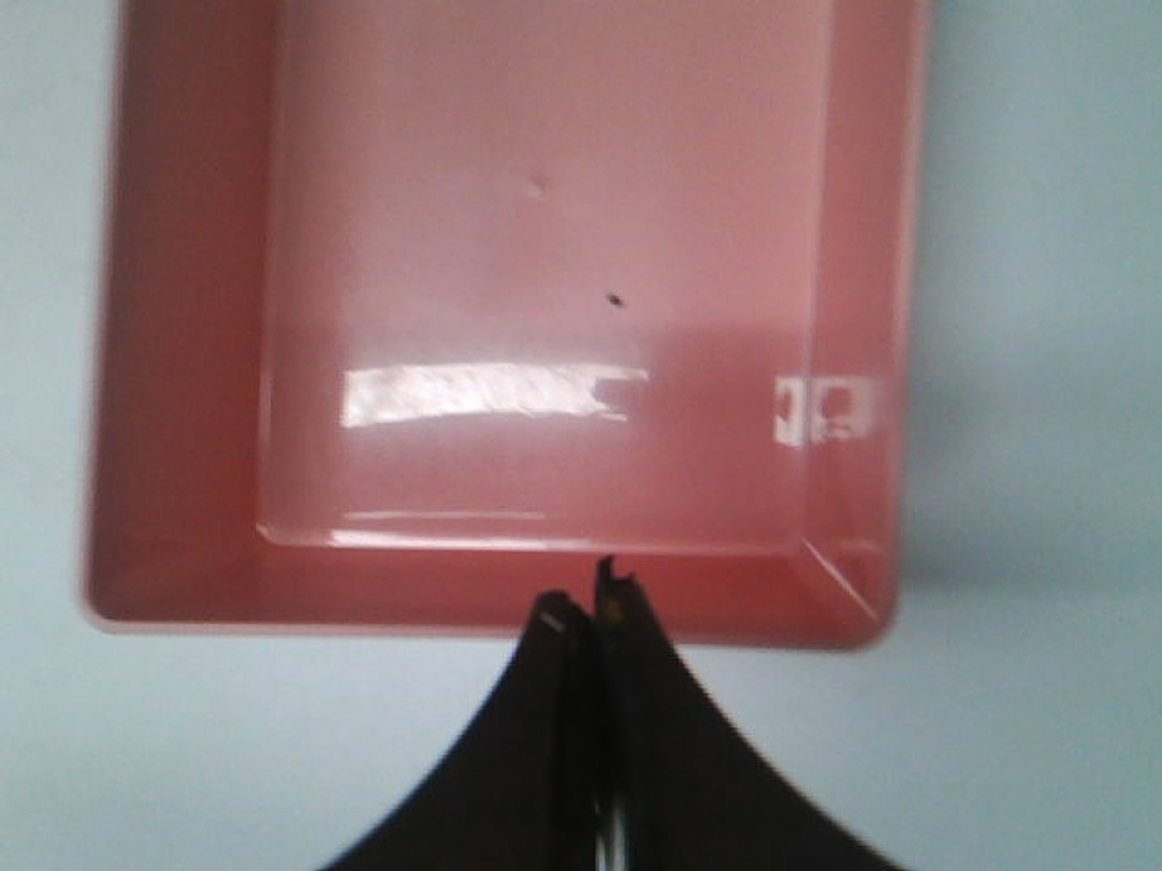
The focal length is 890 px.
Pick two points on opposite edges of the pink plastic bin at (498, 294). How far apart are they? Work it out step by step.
Physical span ≈ 23.3 cm
Opposite edges: (106, 302), (904, 324)
Span in pixels = √((904 − 106)² + (324 − 302)²) = 798 px
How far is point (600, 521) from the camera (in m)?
0.35
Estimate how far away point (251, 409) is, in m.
0.34
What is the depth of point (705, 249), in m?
0.35
